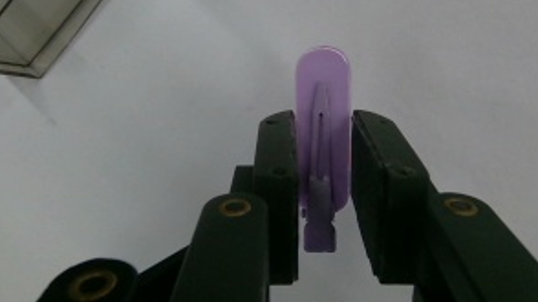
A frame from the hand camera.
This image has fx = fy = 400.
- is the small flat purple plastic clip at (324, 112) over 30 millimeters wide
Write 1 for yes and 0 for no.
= 0
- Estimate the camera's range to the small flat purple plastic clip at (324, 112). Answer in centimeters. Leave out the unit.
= 8.6
